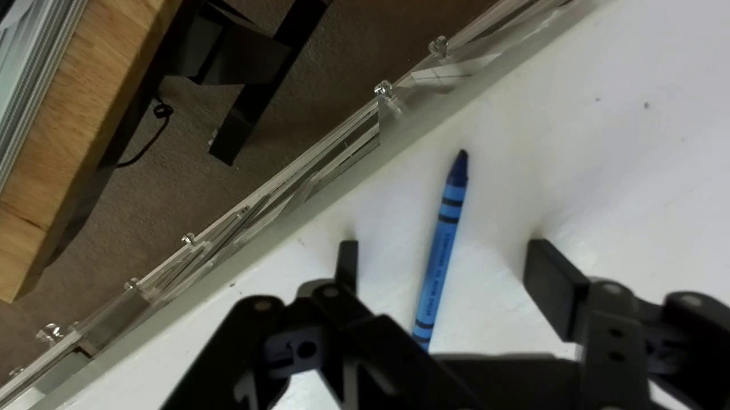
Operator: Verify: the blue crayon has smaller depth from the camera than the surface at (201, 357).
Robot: No
